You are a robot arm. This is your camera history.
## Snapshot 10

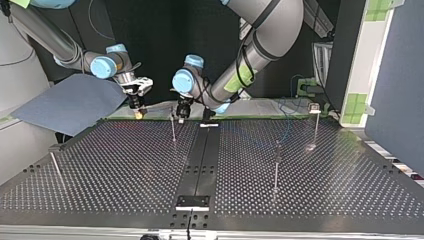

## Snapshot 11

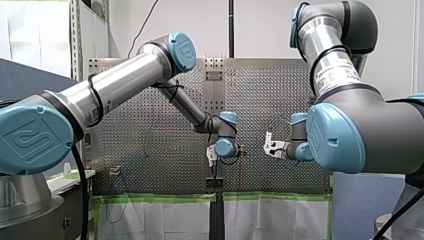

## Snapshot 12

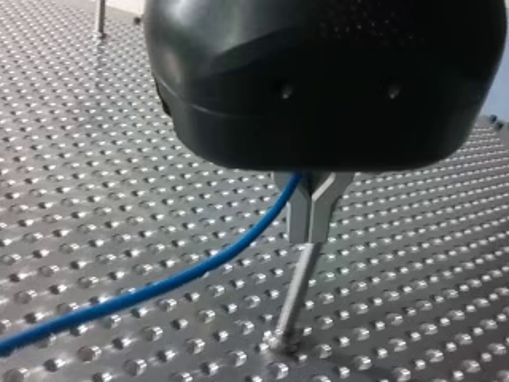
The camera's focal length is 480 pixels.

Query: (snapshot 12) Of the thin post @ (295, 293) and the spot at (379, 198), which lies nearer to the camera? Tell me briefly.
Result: the thin post @ (295, 293)
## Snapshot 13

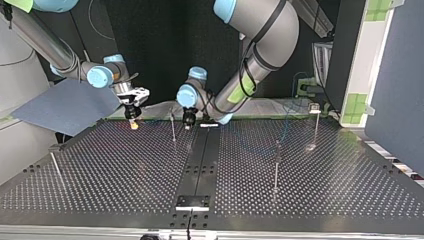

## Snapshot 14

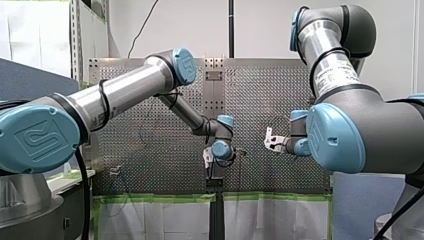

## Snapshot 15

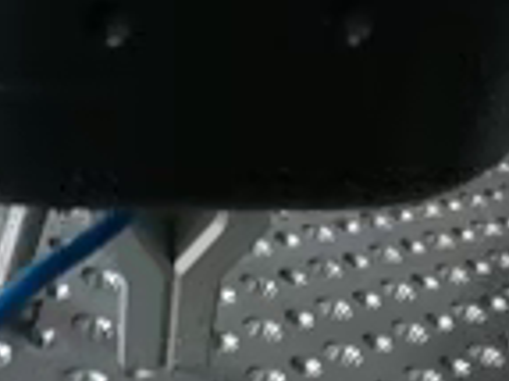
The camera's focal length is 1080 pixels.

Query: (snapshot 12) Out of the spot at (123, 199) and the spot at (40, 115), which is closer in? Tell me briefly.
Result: The spot at (123, 199), it seems.
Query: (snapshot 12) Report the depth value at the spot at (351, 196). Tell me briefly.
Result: Maybe 38.7 cm.
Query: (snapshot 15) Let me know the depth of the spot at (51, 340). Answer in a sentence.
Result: It's 22.0 cm away.
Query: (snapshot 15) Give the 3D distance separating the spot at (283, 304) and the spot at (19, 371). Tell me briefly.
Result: About 8.2 cm, straight-line.
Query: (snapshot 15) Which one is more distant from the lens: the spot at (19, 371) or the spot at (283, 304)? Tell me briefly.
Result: Looks like the spot at (283, 304).
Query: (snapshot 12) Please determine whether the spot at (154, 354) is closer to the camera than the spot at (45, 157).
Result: Yes
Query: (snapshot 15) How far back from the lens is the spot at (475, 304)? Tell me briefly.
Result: Close to 30.7 cm.
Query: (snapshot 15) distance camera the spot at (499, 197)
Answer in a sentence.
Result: That's 38.9 cm.
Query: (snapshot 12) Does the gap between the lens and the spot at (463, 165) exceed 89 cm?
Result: No
